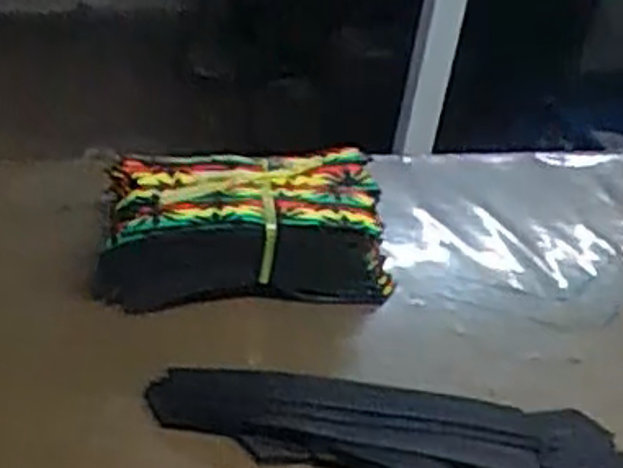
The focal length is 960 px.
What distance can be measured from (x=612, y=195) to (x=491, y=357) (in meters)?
0.271

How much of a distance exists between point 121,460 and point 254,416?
0.253 feet

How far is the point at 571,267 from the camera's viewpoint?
844mm

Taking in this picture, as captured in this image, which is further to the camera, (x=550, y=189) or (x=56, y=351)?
(x=550, y=189)

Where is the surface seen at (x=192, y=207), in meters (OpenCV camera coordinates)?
(-0.079, -0.018, 0.637)

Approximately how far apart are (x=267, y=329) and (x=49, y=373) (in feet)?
0.474

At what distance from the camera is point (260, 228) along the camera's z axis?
0.631 metres

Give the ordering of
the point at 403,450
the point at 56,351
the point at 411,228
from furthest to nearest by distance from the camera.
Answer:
the point at 411,228 > the point at 56,351 > the point at 403,450

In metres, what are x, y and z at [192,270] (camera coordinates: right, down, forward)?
(-0.079, 0.024, 0.632)

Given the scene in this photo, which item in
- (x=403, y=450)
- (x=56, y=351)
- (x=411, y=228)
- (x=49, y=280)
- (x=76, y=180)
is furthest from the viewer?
(x=411, y=228)

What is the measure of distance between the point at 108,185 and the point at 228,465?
10.66 inches

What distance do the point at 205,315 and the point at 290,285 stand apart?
0.218 feet

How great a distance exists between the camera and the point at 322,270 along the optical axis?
0.658m

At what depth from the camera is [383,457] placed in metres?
0.533

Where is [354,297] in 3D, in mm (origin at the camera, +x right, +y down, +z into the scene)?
(29, 43, 666)

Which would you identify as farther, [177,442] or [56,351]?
[56,351]

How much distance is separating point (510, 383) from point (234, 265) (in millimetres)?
195

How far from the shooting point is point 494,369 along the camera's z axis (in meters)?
0.645

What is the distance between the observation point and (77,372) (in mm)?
581

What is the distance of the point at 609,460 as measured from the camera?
0.564 metres

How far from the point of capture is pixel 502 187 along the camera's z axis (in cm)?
83.9

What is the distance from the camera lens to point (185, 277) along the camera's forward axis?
0.632 metres
